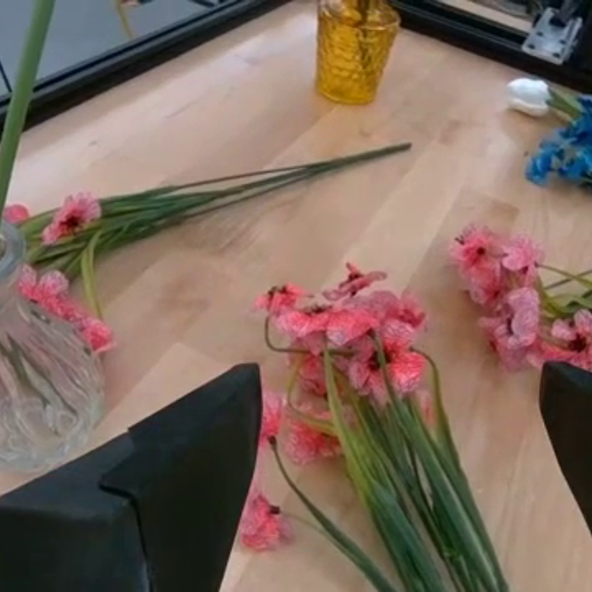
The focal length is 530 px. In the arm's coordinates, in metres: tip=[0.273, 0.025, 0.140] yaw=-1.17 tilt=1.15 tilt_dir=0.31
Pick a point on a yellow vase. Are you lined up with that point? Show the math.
Yellow vase: at (357, 46)
Going straight down, the gripper lands: below the image
Offset right in the image ≈ 0.011 m
Offset up in the image ≈ 0.421 m
Image right, in the arm's axes = (cos(yaw), sin(yaw)) = (cos(-1.17), sin(-1.17)) = (0.390, -0.921)
Image up, in the arm's axes = (-sin(yaw), cos(yaw)) = (0.921, 0.390)
Move = offset right × image right + offset up × image up = 0.011 × (0.390, -0.921) + 0.421 × (0.921, 0.390) = (0.392, 0.154) m
Goal = tip + move = (0.273, 0.025) + (0.392, 0.154) = (0.665, 0.179) m
Length of the move = √(0.392² + 0.154²) = 0.421 m
Lined up (within 0.02 m)? 0.421 ≥ 0.02, so no
